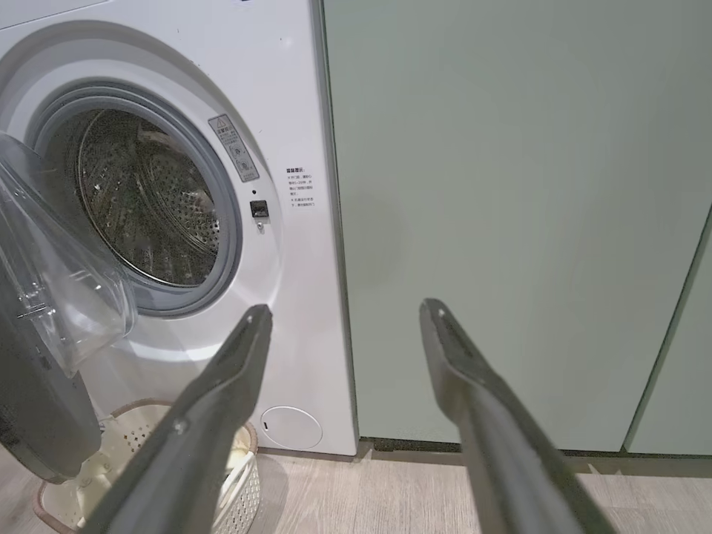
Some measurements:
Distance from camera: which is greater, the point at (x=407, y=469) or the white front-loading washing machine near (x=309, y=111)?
Of the point at (x=407, y=469) and the white front-loading washing machine near (x=309, y=111), the camera is farther from the point at (x=407, y=469).

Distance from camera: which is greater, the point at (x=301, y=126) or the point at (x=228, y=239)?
Of the point at (x=301, y=126) and the point at (x=228, y=239), the camera is farther from the point at (x=228, y=239).

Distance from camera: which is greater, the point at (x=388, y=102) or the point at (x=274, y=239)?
Of the point at (x=388, y=102) and the point at (x=274, y=239), the camera is farther from the point at (x=274, y=239).

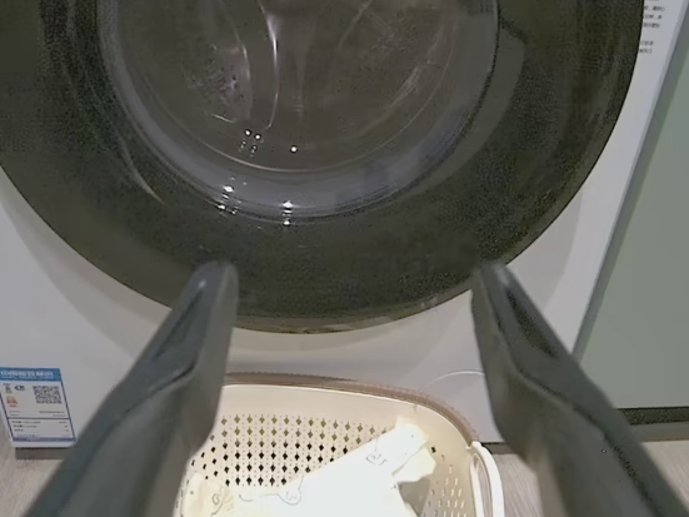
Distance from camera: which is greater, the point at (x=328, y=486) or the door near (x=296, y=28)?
Of the point at (x=328, y=486) and the door near (x=296, y=28), the camera is farther from the point at (x=328, y=486).

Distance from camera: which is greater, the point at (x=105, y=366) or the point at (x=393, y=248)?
Of the point at (x=105, y=366) and the point at (x=393, y=248), the camera is farther from the point at (x=105, y=366).

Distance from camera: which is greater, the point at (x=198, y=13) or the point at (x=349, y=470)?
Of the point at (x=198, y=13) and the point at (x=349, y=470), the camera is farther from the point at (x=349, y=470).

